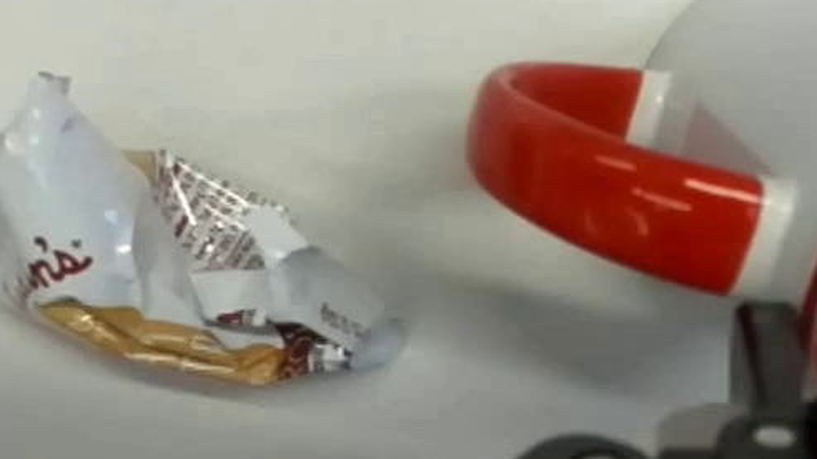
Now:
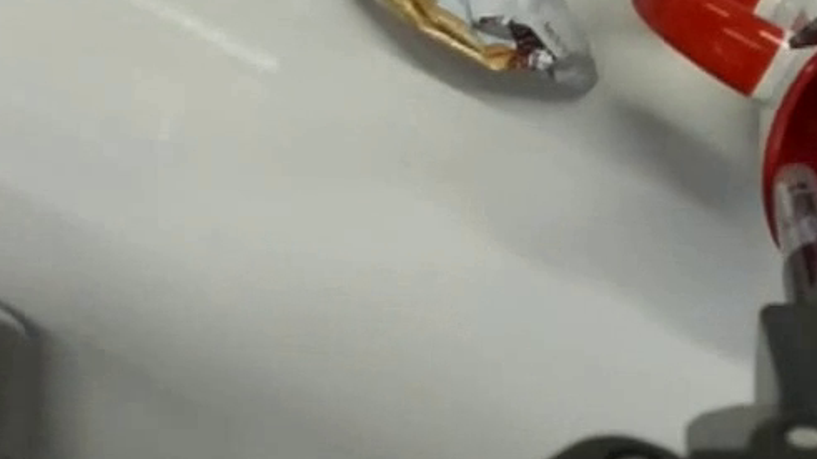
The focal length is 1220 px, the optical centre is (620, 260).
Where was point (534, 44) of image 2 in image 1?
[312, 338]
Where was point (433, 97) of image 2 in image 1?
[174, 412]
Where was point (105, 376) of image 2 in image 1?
out of view
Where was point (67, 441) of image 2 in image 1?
out of view
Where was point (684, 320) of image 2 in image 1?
out of view
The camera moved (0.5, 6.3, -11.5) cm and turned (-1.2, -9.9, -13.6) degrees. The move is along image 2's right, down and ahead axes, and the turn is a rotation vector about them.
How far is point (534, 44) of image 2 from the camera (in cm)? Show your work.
Same point in image 1: (312, 338)
Lens distortion: small
With the camera's turn undone = (312, 338) rotated by (1.2, 9.9, 13.6) degrees = (521, 263)
Disparity in y = 263 - 44 = 219 px
Pixels from centre = 263 - 260 = 3 px
Depth = (focal length * move down - pixels from centre * move ahead) / disparity = (1220 * 6.3 - 3 * (-11.5)) / 219 = (7686 - (-34.5)) / 219 = 7720.5 / 219 = 35.3 cm
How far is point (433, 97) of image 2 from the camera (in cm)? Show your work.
Same point in image 1: (174, 412)
Lens distortion: small
With the camera's turn undone = (174, 412) rotated by (1.2, 9.9, 13.6) degrees = (381, 300)
Disparity in y = 300 - 97 = 203 px
Pixels from centre = 300 - 260 = 40 px
Depth = (focal length * move down - pixels from centre * move ahead) / disparity = (1220 * 6.3 - 40 * (-11.5)) / 203 = (7686 - (-460)) / 203 = 8146 / 203 = 40.1 cm
